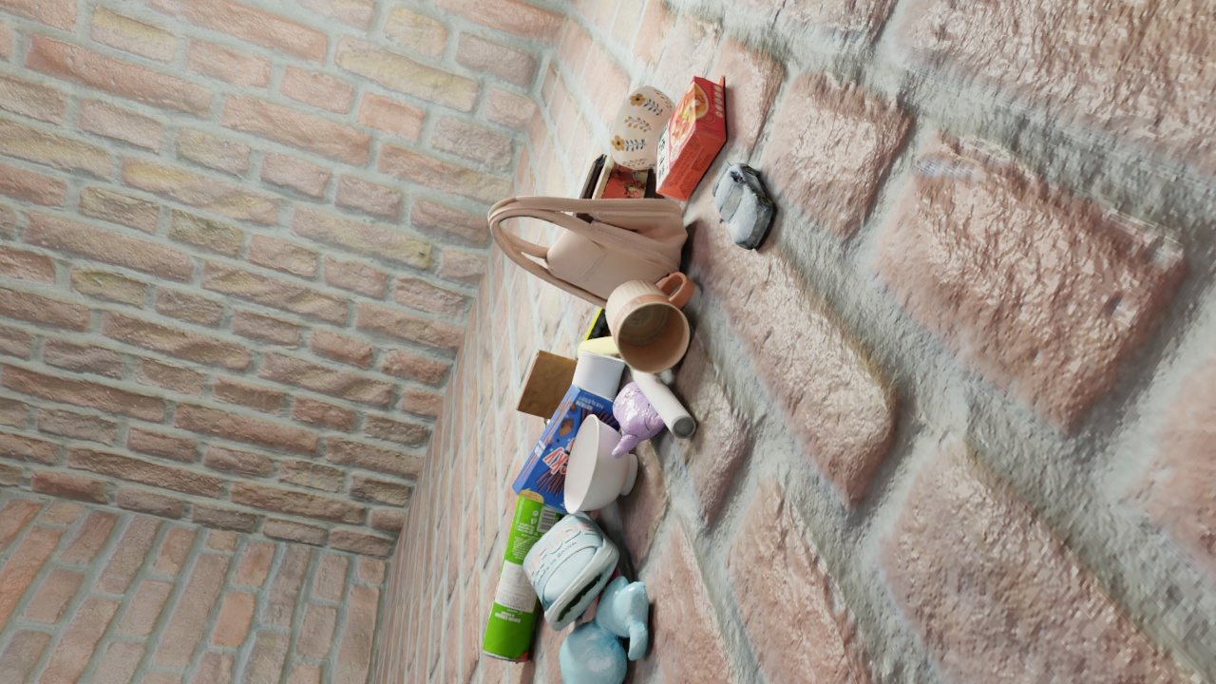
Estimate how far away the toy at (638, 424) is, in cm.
100.2
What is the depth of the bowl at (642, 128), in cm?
118.7
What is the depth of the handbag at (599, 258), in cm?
108.8
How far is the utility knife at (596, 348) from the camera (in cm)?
122.4
